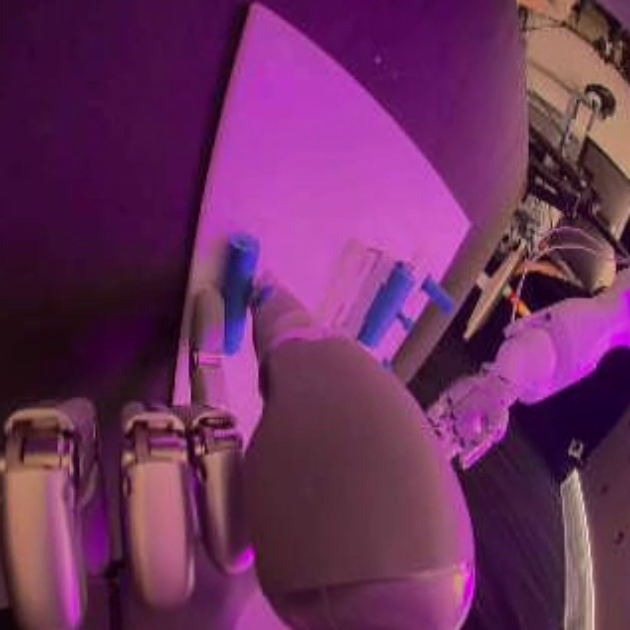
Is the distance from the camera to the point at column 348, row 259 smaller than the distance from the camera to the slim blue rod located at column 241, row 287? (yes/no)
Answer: no
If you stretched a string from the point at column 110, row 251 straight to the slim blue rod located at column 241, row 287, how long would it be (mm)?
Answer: ~56 millimetres
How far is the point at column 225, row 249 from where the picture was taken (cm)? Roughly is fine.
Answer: It's roughly 12 centimetres from the lens.
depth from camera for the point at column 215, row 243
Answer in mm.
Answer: It's roughly 112 millimetres from the lens.
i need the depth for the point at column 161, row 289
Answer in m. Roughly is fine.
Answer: Looks like 0.10 metres.
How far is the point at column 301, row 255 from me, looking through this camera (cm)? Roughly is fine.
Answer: About 16 centimetres from the camera.
